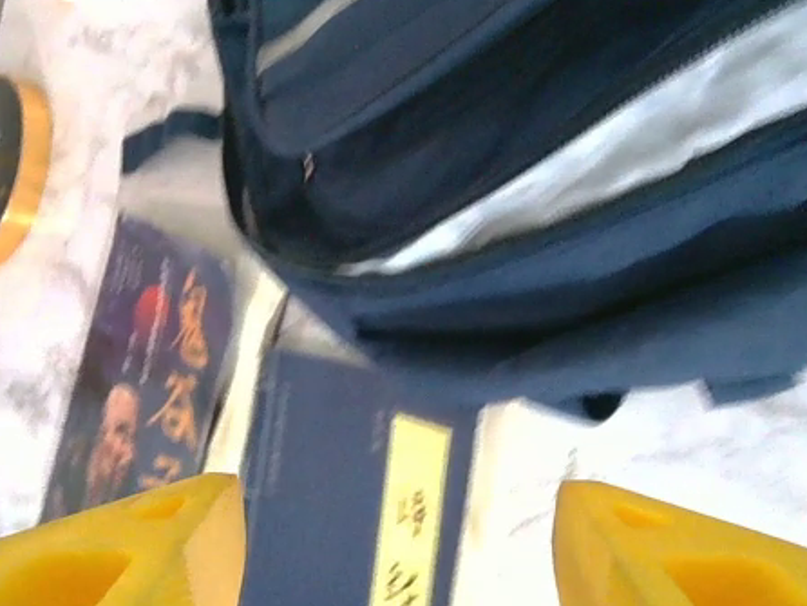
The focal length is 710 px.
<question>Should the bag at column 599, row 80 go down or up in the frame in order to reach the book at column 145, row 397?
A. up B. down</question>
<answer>B</answer>
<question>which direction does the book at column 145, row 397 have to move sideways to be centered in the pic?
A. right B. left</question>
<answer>A</answer>
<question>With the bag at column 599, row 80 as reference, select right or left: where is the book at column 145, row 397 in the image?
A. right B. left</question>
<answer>B</answer>
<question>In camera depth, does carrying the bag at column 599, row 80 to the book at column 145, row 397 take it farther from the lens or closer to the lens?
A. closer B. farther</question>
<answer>B</answer>
